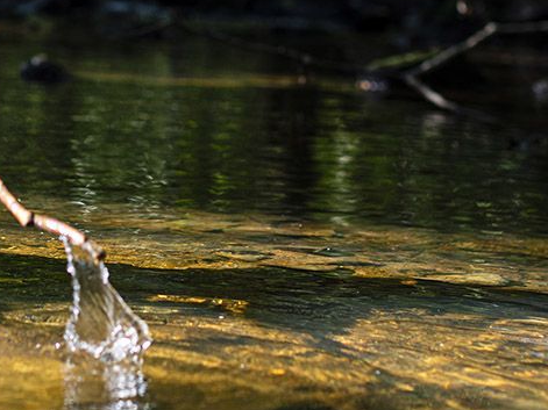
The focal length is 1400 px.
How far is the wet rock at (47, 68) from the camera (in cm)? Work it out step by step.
Edges: (20, 68), (68, 73)
True size ≈ 35.8 cm
Size in the image = √((68 − 20)² + (73 − 68)²) = 48 px
Depth = focal length × true size / size in the image = 1400 × 35.8 / 48 = 1044.2 cm
